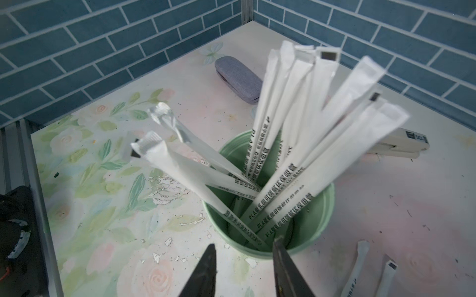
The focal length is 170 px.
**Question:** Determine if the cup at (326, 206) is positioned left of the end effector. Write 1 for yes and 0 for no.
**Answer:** 0

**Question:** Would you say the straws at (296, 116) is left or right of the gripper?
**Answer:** Right.

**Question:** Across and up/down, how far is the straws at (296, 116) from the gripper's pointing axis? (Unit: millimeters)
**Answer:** It's 45mm right and 52mm up.

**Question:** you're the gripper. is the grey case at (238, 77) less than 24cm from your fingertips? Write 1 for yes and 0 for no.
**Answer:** 0

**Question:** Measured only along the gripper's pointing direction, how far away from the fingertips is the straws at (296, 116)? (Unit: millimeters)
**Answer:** About 76mm along the axis.

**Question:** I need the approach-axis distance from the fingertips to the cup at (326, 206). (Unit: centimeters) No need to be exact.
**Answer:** That'd be 4cm.

